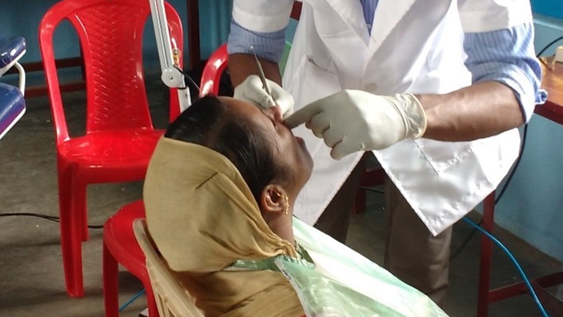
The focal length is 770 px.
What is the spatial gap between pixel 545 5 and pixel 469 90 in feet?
4.37

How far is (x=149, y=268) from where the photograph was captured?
1.00 m

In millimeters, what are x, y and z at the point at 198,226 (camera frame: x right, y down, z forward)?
(-106, 86, 983)

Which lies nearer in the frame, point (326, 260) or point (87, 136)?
point (326, 260)

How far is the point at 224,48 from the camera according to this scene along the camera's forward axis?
7.52ft

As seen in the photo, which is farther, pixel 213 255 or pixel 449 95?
pixel 449 95

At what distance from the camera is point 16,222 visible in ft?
9.43

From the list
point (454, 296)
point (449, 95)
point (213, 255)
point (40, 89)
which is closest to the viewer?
point (213, 255)

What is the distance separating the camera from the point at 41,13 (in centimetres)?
438

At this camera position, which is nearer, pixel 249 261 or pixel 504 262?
pixel 249 261

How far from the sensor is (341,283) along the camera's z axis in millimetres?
1121

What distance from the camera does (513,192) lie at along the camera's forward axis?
8.92 ft

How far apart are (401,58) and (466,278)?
1249mm

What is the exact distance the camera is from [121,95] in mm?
2583

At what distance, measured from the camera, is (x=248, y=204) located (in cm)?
101

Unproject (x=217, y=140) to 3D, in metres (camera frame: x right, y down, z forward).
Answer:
(-0.09, -0.02, 1.03)

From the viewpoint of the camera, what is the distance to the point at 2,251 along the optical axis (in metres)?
2.68

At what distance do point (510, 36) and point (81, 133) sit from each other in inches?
110

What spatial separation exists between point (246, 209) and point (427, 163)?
0.62 metres

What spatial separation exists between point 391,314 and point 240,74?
0.64 m

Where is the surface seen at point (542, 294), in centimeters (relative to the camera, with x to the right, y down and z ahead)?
(70, 36, 212)

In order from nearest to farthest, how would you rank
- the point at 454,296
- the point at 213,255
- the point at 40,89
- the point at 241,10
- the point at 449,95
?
1. the point at 213,255
2. the point at 449,95
3. the point at 241,10
4. the point at 454,296
5. the point at 40,89

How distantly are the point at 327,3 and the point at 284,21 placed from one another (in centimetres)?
16
